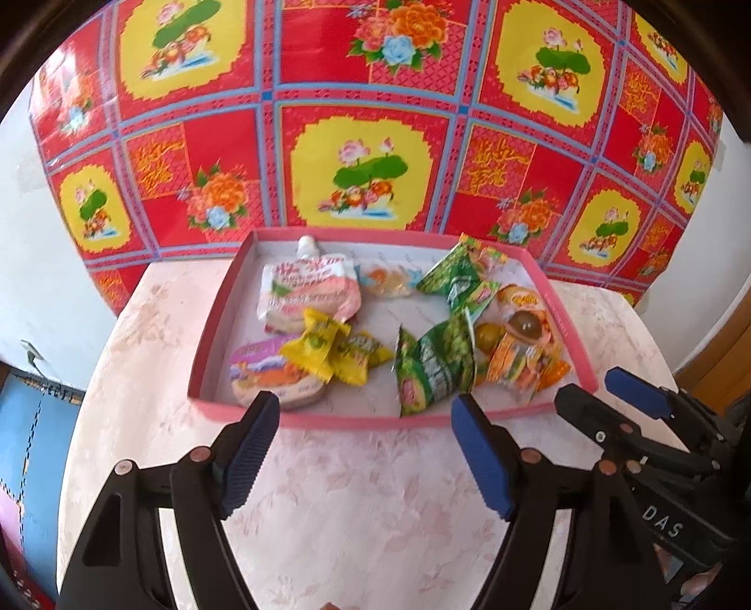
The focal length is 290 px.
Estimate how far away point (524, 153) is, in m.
0.19
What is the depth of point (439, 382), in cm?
16.4
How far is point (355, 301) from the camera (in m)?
0.19
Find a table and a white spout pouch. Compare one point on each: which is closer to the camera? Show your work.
Table: at (352, 516), depth ≈ 13.0 cm
White spout pouch: at (310, 291), depth ≈ 19.2 cm
Comparison: 13.0 < 19.2
Closer: table
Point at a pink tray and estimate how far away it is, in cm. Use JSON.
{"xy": [207, 357], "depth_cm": 16.3}
